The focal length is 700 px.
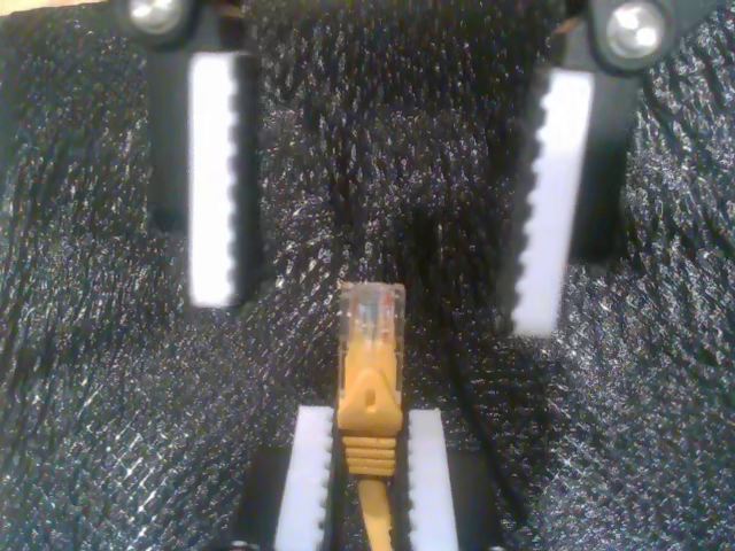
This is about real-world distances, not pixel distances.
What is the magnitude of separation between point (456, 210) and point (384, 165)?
0.151ft

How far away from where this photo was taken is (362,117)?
0.38 m

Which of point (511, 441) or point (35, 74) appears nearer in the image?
point (511, 441)

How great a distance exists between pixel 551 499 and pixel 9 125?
36.7 centimetres

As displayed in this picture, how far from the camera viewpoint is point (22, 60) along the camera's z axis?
1.377 feet

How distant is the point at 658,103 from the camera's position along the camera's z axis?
358 millimetres

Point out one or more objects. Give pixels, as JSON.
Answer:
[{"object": "plug", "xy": [371, 310]}]

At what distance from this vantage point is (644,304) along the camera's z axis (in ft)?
1.14

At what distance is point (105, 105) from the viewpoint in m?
0.40

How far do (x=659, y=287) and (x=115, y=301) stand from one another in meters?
0.29

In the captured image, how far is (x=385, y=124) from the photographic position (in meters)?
0.38

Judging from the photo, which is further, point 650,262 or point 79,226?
point 79,226

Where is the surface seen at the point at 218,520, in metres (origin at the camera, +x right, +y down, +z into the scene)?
(-0.082, 0.129, 0.366)

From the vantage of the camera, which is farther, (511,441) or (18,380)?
(18,380)

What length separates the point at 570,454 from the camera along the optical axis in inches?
13.53

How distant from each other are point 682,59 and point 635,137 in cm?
4.7

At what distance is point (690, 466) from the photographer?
336 mm

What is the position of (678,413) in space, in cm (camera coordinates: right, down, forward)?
(14.6, 6.8, 34.0)
